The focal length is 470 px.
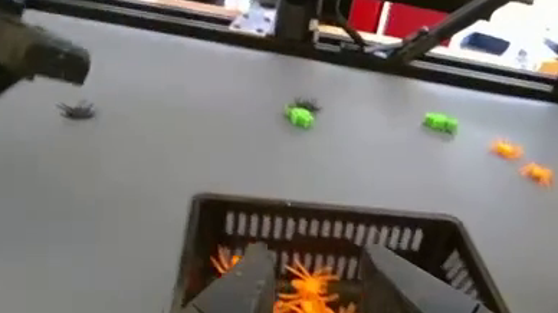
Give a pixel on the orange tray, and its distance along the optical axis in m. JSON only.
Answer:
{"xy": [298, 233], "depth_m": 0.270}

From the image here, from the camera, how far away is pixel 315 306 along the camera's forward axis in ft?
0.852

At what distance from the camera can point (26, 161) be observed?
1.144ft

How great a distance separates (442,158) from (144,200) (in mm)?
280

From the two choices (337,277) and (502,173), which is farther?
(502,173)

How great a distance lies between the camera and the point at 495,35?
3.219 m

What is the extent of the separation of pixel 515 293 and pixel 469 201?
101 millimetres

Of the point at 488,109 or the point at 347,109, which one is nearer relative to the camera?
the point at 347,109

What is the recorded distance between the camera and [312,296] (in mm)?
264

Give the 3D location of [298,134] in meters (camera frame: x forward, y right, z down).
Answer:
(0.447, 0.018, -0.021)

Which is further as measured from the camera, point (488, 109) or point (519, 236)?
point (488, 109)

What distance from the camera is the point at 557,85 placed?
0.607 metres

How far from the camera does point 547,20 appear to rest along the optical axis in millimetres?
3072

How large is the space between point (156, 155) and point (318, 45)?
12.57 inches

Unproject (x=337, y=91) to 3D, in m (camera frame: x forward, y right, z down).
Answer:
(0.546, 0.066, -0.075)

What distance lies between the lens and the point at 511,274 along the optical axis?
1.068 feet

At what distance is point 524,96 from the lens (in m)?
0.614

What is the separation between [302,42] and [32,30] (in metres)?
0.427
